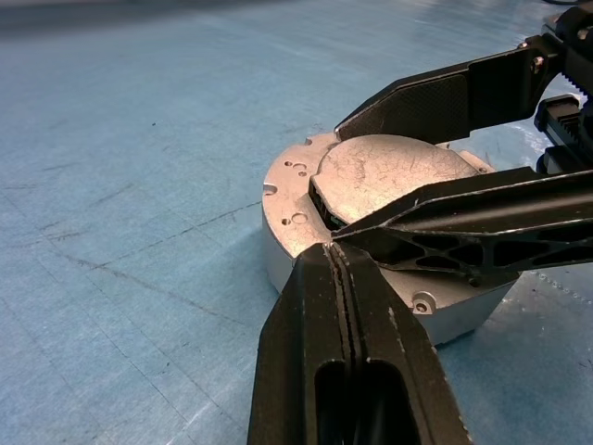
Operator: What's the distance from my viewpoint to point x=565, y=146? Round it. Write numbers in words.
Robot: Five inches.
Operator: Checking: how far is point x=552, y=362 from my camera right now? Round it. Write numbers in words.
Robot: Five inches.
Operator: Pick the nearer of point x=484, y=410 and point x=323, y=152.
Robot: Point x=484, y=410.
Operator: Out of point x=364, y=273 and point x=180, y=275, which one is the farther away?
Robot: Point x=180, y=275.
